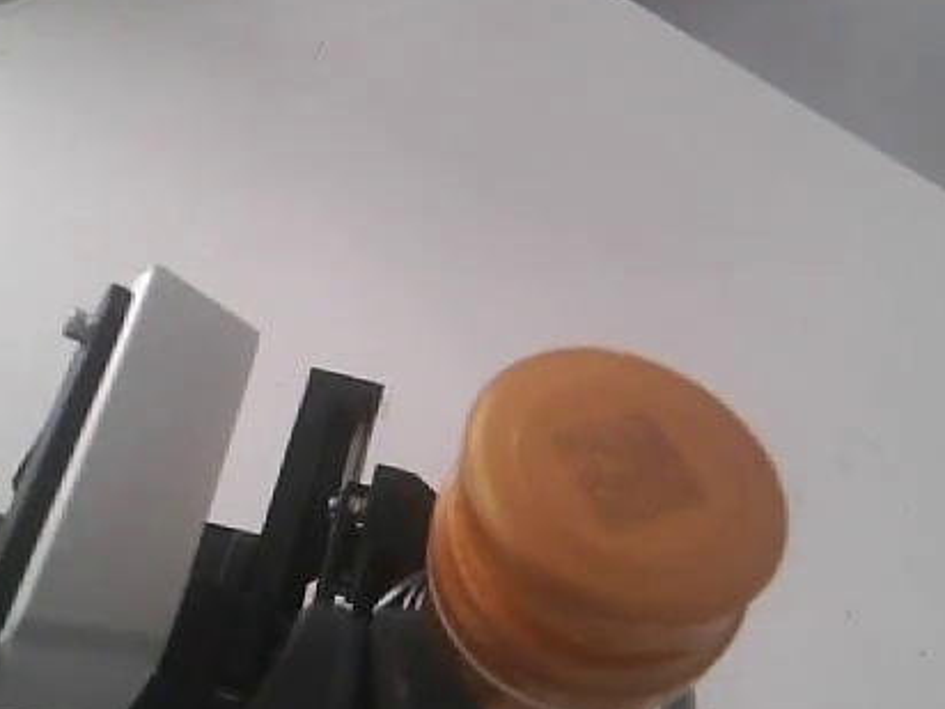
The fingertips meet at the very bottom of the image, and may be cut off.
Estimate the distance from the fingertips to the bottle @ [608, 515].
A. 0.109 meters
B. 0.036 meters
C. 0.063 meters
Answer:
B. 0.036 meters
